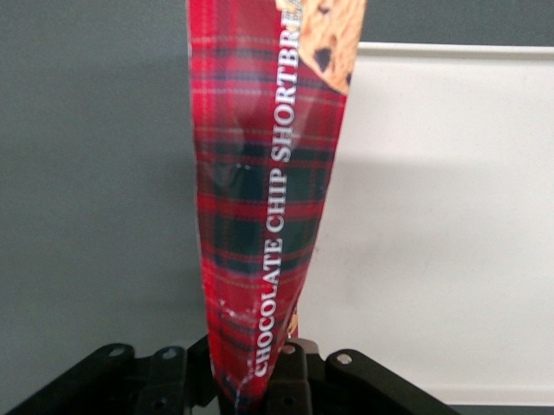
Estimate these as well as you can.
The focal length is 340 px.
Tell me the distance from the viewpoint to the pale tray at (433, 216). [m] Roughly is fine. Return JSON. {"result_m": 0.22}
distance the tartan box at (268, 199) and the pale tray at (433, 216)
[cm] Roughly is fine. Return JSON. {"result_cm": 19}
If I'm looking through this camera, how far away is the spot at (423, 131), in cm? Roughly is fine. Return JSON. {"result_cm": 21}
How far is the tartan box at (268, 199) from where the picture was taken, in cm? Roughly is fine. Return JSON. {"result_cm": 7}
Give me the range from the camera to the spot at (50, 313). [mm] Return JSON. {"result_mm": 248}
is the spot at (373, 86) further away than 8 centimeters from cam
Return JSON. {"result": true}
